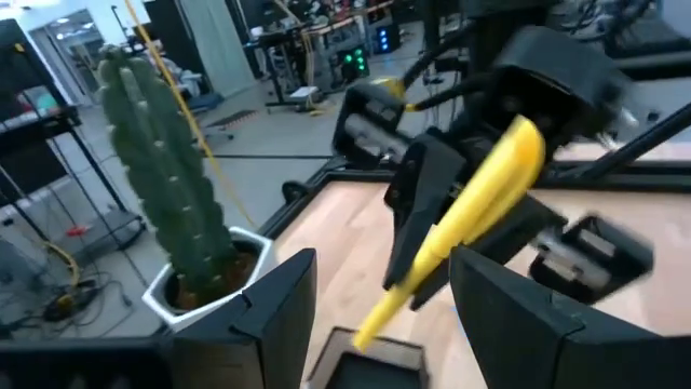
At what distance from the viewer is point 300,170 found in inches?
120.07

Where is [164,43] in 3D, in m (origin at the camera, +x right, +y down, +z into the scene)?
(-2.706, -2.273, 5.106)

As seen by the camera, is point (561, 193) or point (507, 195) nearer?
point (507, 195)

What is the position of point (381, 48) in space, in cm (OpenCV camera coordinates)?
(54.0, -242.7, 564.1)

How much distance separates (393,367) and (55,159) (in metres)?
4.232

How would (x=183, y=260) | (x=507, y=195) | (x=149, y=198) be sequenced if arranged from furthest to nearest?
1. (x=183, y=260)
2. (x=149, y=198)
3. (x=507, y=195)

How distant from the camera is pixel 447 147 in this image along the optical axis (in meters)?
0.184

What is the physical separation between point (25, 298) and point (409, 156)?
117.81 inches

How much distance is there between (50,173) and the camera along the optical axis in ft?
11.088

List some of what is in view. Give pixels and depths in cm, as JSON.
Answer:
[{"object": "pen", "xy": [464, 216], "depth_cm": 14.3}]

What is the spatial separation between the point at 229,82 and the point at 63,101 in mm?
3913

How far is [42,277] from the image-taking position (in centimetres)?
219.7

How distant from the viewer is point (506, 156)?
0.433ft

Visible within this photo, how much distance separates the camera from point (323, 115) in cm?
436.4

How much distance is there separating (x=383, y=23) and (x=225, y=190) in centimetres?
409.6

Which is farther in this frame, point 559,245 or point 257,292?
point 559,245

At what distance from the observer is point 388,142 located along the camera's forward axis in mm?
217

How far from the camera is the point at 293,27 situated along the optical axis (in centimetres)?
466.3
